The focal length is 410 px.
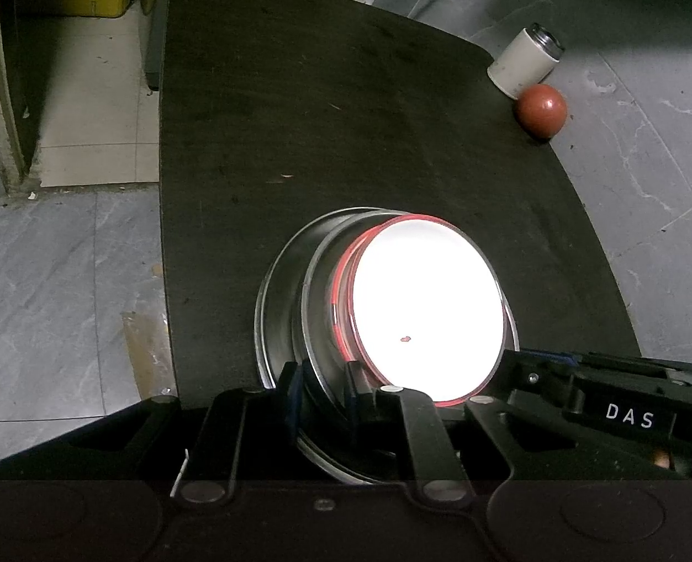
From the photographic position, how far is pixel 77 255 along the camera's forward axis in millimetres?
875

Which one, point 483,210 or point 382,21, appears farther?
point 382,21

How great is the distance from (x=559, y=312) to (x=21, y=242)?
1.134m

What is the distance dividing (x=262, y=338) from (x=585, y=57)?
1.797ft

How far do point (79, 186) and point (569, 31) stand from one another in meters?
1.169

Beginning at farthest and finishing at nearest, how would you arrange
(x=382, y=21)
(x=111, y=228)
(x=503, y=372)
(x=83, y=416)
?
(x=111, y=228) > (x=83, y=416) > (x=382, y=21) > (x=503, y=372)

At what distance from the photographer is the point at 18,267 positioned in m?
0.784

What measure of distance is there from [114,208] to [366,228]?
100.9 cm

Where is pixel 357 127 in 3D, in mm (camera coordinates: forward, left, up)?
(330, -11, 129)

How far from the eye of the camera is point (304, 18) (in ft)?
1.230

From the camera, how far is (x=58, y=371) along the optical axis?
0.747 meters

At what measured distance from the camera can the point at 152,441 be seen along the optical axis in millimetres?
72

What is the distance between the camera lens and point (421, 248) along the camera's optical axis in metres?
0.192

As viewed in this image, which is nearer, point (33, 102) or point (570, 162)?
point (570, 162)

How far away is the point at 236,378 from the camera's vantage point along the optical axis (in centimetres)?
20.5

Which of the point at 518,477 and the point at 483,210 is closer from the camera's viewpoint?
the point at 518,477

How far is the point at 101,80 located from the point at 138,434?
4.810ft

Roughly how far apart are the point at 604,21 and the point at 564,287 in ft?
1.219

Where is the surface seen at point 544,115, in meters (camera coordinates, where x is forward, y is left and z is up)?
(0.451, -0.255, 0.208)

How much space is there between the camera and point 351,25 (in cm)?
40.8

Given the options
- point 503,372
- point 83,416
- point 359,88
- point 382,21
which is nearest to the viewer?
point 503,372

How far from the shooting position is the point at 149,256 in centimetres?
96.5

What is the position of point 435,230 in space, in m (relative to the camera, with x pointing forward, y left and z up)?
(0.198, -0.044, 0.025)
